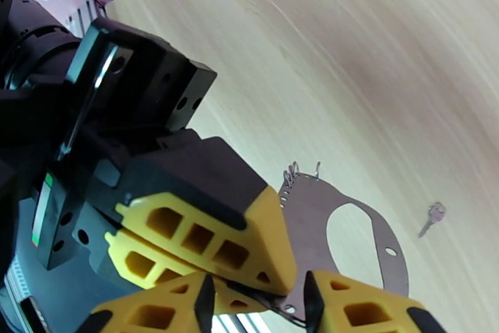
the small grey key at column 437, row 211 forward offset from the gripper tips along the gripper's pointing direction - 20.8 cm.
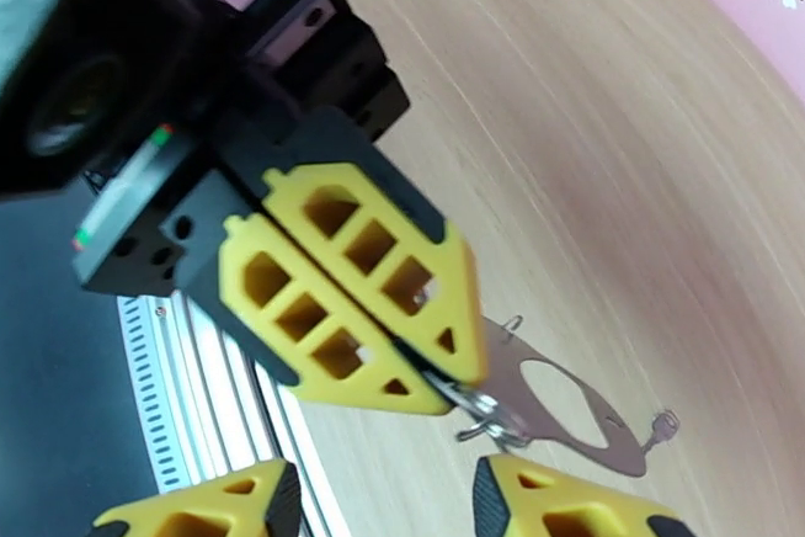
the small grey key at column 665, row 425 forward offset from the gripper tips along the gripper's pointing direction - 19.1 cm.
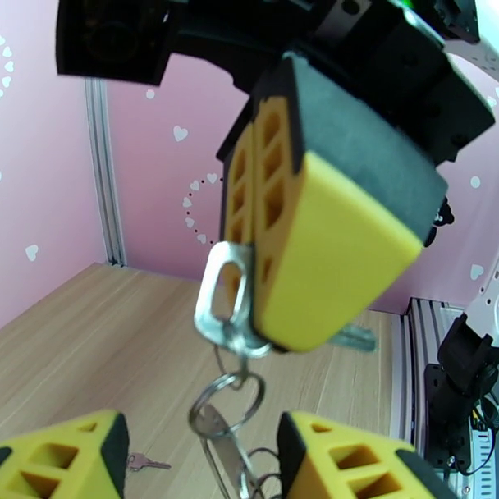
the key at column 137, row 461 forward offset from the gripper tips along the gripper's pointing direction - 13.9 cm.
